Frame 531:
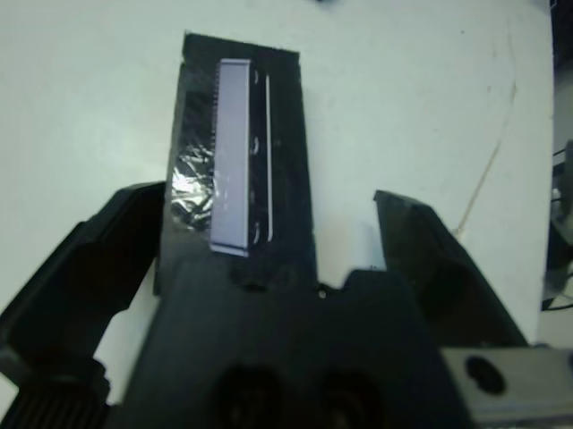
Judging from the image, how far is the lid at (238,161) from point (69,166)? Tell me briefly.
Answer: Around 76 mm.
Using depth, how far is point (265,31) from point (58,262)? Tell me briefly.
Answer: I'd say 166 mm.
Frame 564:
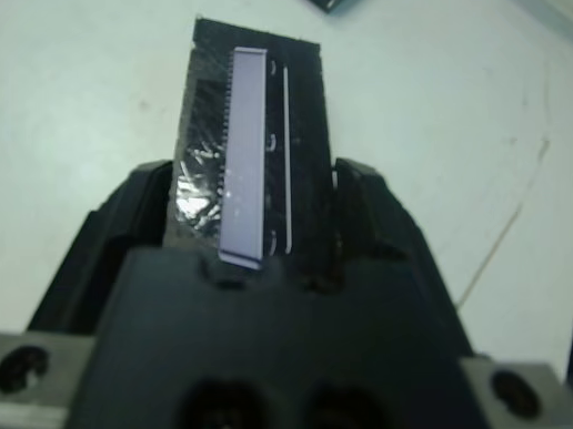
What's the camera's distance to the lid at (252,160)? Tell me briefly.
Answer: About 113 mm.
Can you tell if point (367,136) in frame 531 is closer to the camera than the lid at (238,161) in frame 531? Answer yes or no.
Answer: No
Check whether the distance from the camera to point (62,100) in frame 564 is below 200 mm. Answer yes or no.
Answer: Yes
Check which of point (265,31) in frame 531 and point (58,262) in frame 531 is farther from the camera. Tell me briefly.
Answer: Point (265,31) in frame 531 is the more distant one.
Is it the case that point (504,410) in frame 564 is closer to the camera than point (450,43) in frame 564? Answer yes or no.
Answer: Yes
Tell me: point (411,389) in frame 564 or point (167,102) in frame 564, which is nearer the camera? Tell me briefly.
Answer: Point (411,389) in frame 564 is in front.
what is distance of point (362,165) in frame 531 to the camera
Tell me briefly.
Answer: The camera is 147 mm from point (362,165) in frame 531.
